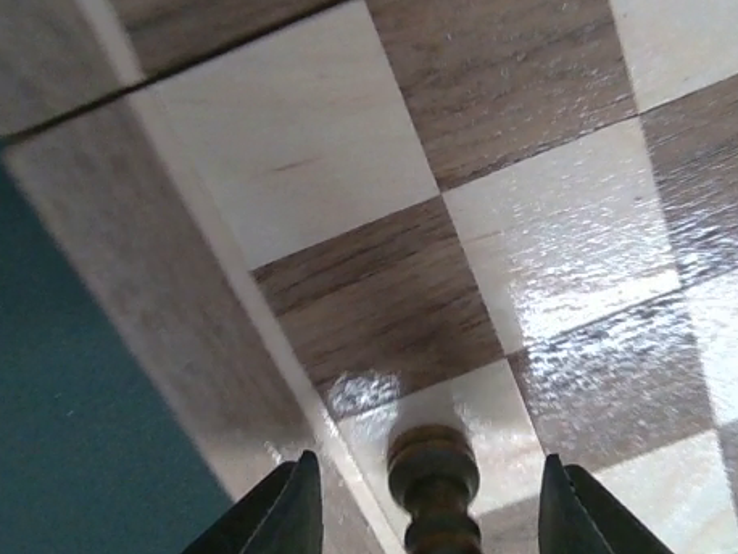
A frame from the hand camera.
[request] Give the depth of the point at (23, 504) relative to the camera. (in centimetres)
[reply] It's 14.2 centimetres away.
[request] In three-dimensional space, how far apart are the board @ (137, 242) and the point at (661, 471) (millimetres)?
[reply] 97 millimetres
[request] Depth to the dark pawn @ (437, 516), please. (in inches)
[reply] I'd say 3.6 inches.
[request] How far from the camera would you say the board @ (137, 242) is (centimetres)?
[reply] Maybe 9.4 centimetres.
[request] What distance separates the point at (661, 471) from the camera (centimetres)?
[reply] 11.1 centimetres, roughly.
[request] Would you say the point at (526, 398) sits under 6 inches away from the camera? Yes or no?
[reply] yes
